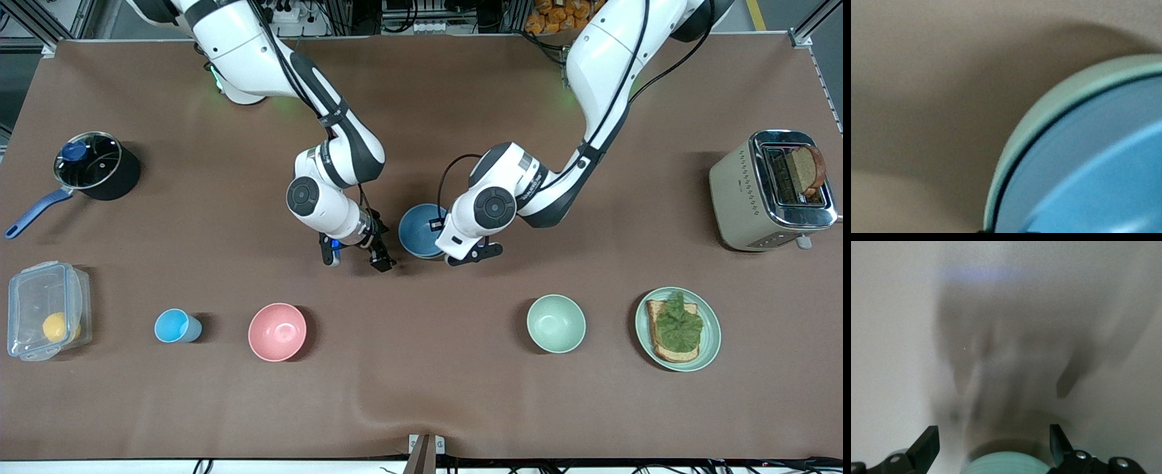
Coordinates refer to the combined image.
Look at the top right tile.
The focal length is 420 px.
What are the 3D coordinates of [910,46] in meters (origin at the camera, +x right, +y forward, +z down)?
(-0.042, 0.184, -0.031)

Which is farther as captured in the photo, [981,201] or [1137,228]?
[981,201]

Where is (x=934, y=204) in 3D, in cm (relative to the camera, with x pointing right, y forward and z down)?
(-3.8, 22.5, 4.7)

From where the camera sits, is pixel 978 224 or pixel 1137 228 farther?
pixel 978 224

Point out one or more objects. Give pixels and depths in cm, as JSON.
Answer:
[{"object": "green bowl", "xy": [1138, 65], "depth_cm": 15.7}]

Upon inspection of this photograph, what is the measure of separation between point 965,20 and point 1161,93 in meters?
0.09

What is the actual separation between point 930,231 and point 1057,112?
12.3 cm

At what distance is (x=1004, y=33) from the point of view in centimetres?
18.1

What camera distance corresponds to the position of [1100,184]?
0.633ft

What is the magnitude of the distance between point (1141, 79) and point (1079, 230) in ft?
0.28

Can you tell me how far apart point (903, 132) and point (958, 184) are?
0.04 meters

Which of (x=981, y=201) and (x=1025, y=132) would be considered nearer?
(x=1025, y=132)

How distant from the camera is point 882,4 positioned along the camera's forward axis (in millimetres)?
175

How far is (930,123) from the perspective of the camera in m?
0.20

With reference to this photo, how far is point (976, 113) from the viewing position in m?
0.20

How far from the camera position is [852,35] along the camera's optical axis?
0.18 metres

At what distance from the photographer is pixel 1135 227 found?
0.20 m

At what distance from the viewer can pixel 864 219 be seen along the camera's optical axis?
0.23 m
